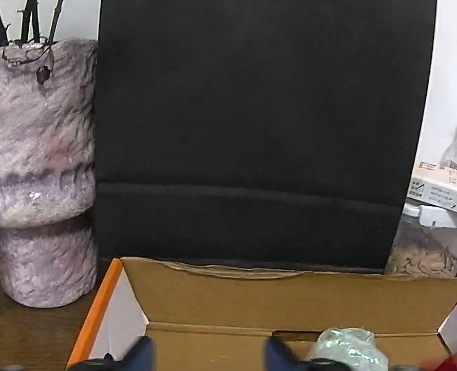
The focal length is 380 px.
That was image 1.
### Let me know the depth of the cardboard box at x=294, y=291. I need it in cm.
30.4 centimetres

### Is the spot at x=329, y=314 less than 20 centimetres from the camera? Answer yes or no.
no

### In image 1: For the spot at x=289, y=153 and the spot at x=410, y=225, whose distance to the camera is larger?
the spot at x=410, y=225

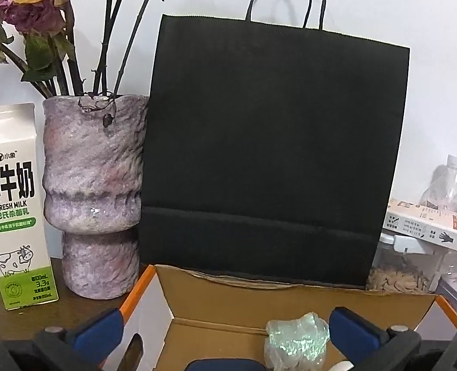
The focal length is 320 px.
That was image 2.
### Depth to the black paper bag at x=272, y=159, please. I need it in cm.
31.2 centimetres

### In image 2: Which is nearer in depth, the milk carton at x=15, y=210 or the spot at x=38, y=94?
the milk carton at x=15, y=210

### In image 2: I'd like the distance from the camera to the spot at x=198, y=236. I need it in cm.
33.0 centimetres

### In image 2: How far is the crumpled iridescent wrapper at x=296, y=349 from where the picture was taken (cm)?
24.0 centimetres

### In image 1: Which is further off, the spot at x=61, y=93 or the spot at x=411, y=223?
the spot at x=411, y=223

